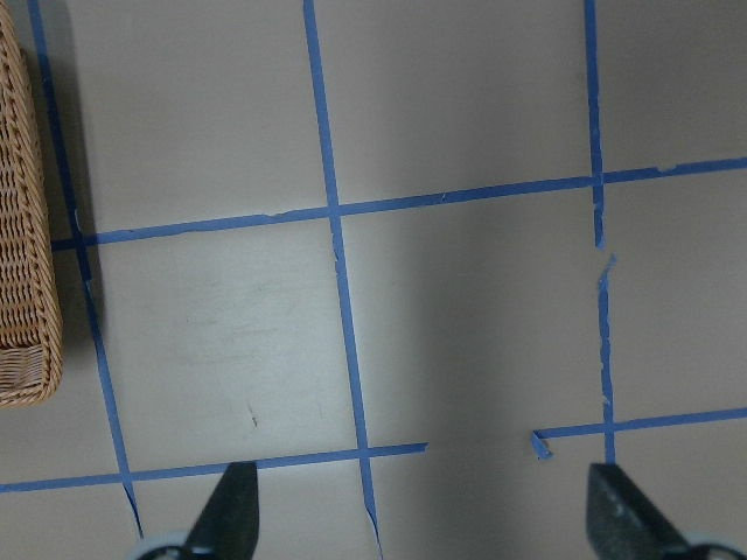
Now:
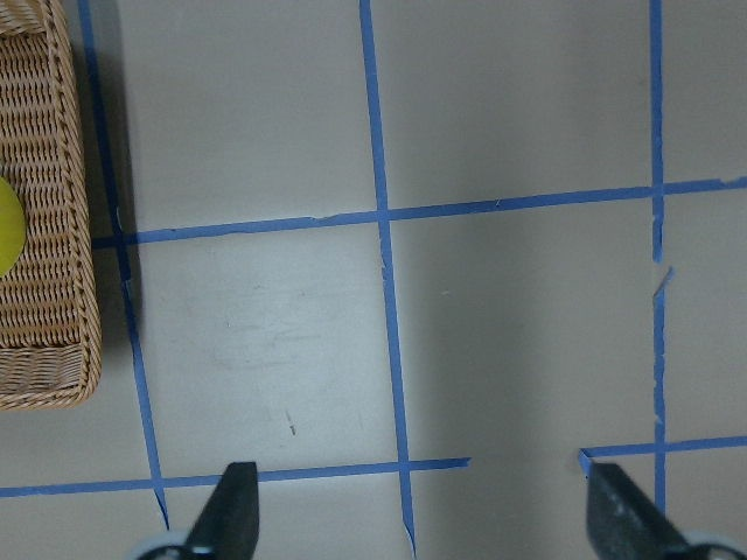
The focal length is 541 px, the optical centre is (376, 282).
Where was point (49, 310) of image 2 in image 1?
[12, 312]
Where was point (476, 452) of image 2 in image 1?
[433, 437]
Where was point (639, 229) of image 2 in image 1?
[580, 217]
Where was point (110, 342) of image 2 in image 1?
[72, 341]
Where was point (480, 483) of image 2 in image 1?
[437, 467]
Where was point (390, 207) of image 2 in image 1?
[340, 202]
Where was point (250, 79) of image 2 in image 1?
[200, 82]
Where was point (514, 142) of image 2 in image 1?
[457, 137]
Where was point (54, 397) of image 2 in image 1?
[17, 395]
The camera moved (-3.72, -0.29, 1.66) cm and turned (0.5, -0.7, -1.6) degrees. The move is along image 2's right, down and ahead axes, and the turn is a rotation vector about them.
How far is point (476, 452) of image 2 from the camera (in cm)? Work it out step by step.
Match in image 1: (433, 437)
Lens distortion: small
With the camera's turn undone = (433, 437) rotated by (-0.5, 0.7, 1.6) degrees = (435, 444)
Shift in x = 435 - 476 = -41 px
Pixels from centre = 435 - 376 = 59 px
Depth = (focal length * move right - pixels from centre * move ahead) / shift = (541 * (-3.72) - 59 * 1.66) / (-41) = (-2012.52 - 97.94) / (-41) = -2110.46 / (-41) = 51.5 cm
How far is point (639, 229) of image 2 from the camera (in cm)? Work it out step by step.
Match in image 1: (580, 217)
Lens distortion: small
With the camera's turn undone = (580, 217) rotated by (-0.5, 0.7, 1.6) degrees = (589, 227)
Shift in x = 589 - 639 = -50 px
Pixels from centre = 589 - 376 = 213 px
Depth = (focal length * move right - pixels from centre * move ahead) / shift = (541 * (-3.72) - 213 * 1.66) / (-50) = (-2012.52 - 353.58) / (-50) = -2366.1 / (-50) = 47.3 cm
